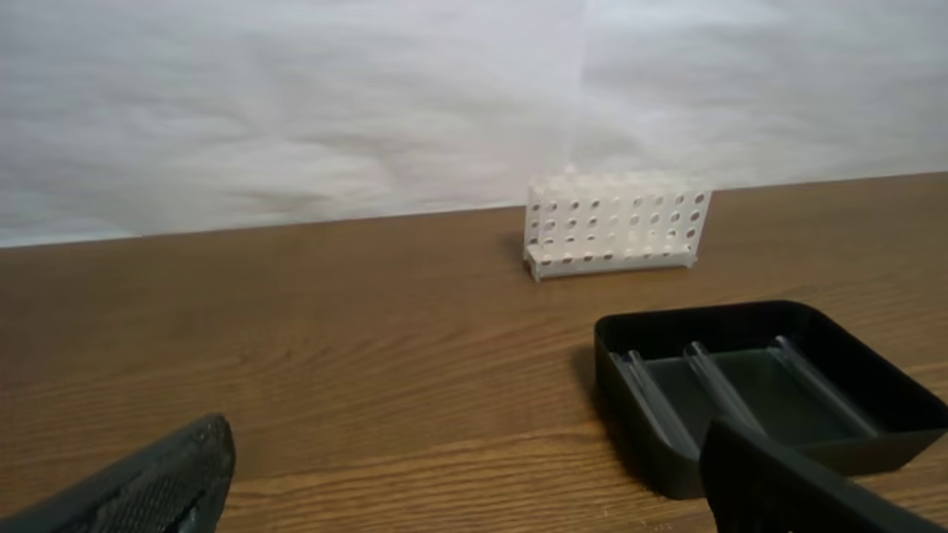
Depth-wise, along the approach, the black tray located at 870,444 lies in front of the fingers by 133 mm.
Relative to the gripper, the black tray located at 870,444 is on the right.
